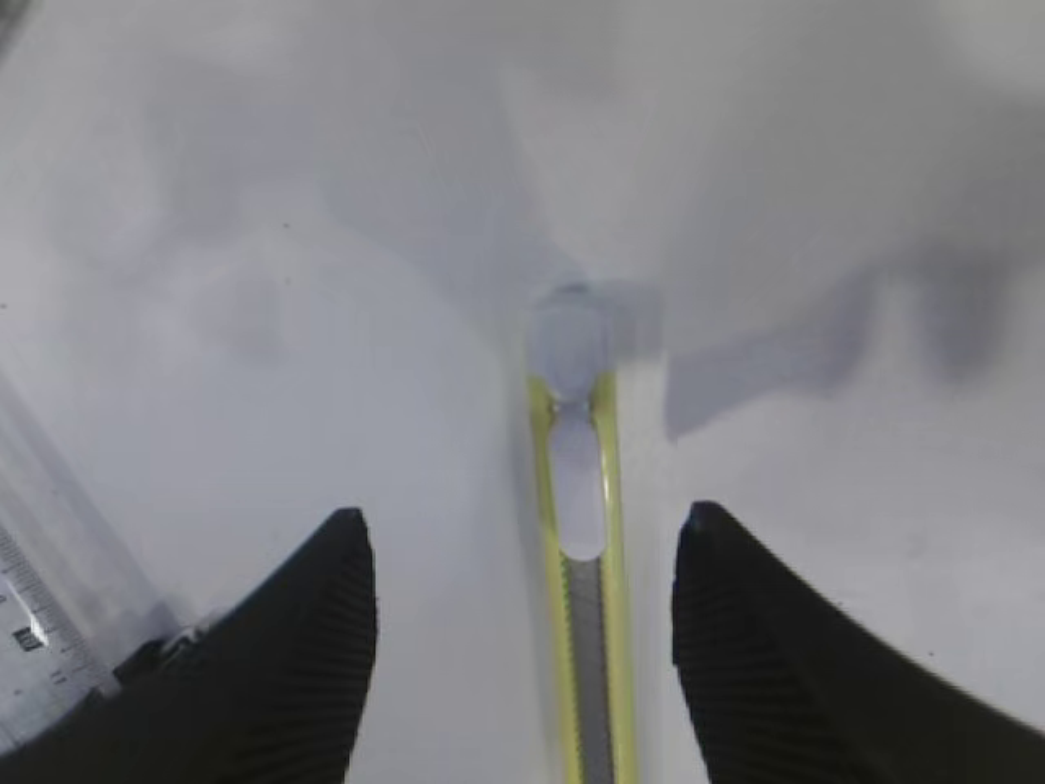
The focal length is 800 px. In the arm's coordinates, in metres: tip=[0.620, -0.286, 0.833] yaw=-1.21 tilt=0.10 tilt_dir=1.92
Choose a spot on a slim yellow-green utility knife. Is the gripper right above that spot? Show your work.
Slim yellow-green utility knife: at (572, 351)
Going straight down, the gripper lands at: (528, 451)
Gap right in the image ≈ 0.007 m
Gap up in the image ≈ 0.019 m
Image right, in the arm's axes = (cos(yaw), sin(yaw)) = (cos(-1.21), sin(-1.21)) = (0.353, -0.936)
Image up, in the arm's axes = (-sin(yaw), cos(yaw)) = (0.936, 0.353)
Move = gap right * image right + gap up * image up = 0.007 * (0.353, -0.936) + 0.019 * (0.936, 0.353) = (0.020, 0.000) m
Goal = tip + move = (0.620, -0.286) + (0.020, 0.000) = (0.640, -0.286) m
Length of the move = sqrt(0.020^2 + 0.000^2) = 0.02000 m
Lined up (within 0.02 m)? 0.02000 >= 0.02, so no
